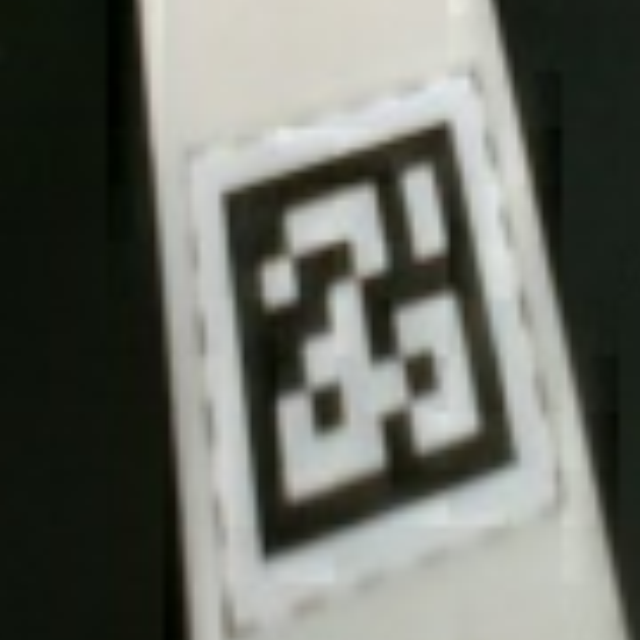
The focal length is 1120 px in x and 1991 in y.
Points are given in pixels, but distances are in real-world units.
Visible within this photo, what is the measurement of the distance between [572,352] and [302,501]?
0.157ft

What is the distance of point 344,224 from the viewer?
0.095m

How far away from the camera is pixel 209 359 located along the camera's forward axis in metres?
0.092

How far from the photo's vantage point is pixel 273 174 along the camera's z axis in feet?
0.320

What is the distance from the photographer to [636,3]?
0.140 meters

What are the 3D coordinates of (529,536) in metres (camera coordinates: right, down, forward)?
(0.016, 0.009, 0.084)

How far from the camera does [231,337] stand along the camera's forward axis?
0.092 meters

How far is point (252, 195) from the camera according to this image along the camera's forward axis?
9.7cm

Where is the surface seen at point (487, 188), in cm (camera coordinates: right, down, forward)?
(1.4, -0.6, 9.6)

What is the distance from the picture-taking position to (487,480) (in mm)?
86

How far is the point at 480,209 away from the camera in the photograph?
9.5cm

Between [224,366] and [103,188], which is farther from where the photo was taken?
[103,188]

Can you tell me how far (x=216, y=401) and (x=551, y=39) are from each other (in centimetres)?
6.5

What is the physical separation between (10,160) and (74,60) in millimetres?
11

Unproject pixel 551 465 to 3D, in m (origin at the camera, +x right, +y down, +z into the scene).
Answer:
(0.018, 0.006, 0.086)

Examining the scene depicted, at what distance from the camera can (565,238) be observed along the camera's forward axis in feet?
0.423
